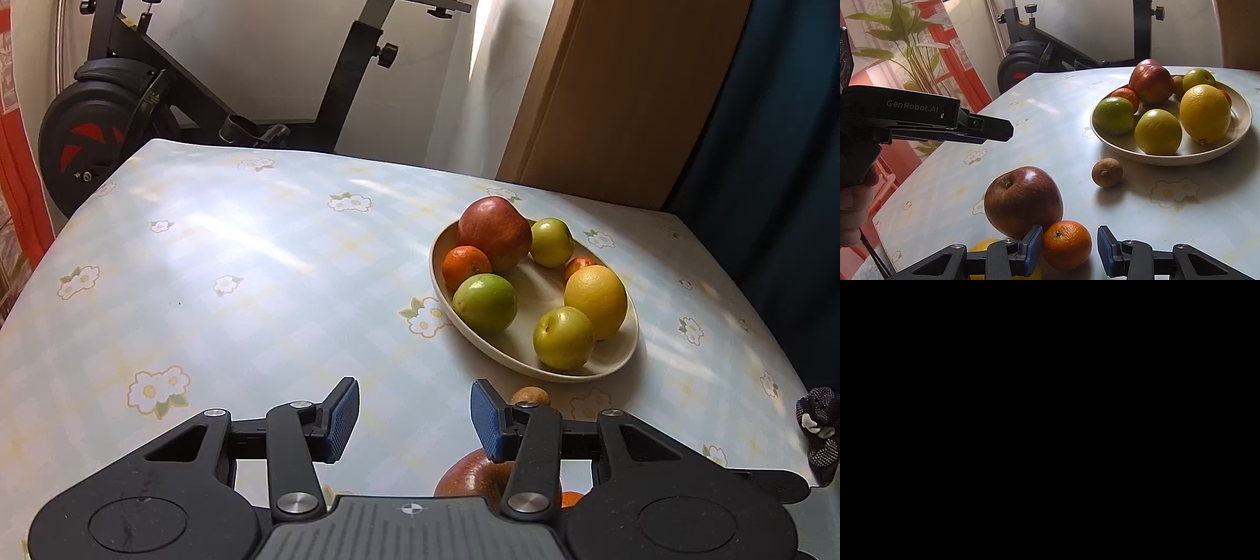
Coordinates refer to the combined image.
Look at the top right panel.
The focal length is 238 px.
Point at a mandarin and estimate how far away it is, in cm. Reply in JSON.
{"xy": [1066, 244], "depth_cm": 13.3}
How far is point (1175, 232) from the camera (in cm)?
16.7
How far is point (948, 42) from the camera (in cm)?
70.5
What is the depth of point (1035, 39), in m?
0.907
